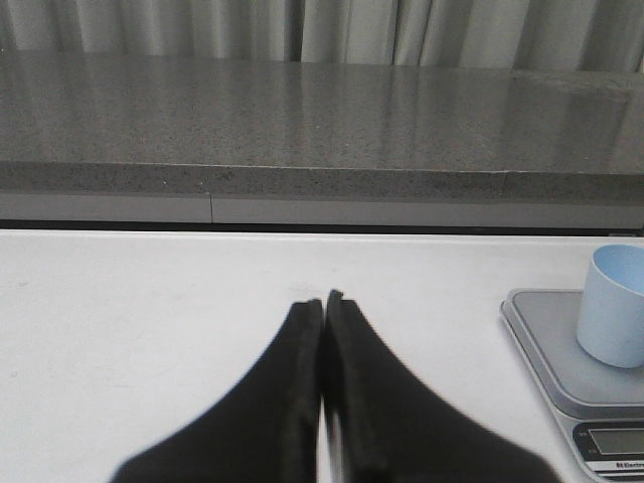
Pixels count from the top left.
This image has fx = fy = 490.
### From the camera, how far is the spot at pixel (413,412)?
About 7.2 cm

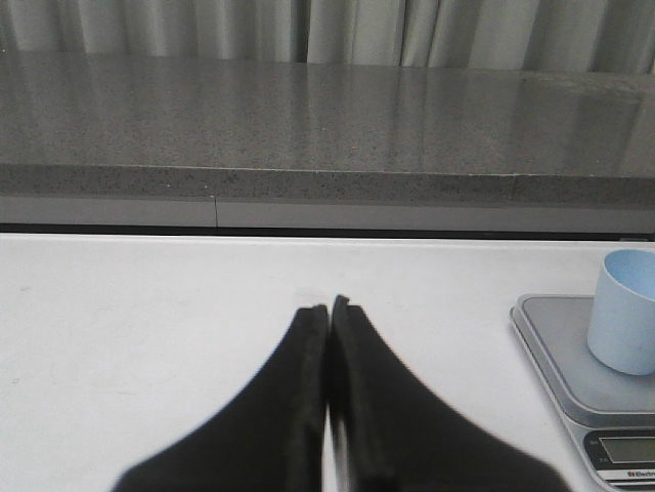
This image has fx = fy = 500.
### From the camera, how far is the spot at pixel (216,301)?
About 53.7 cm

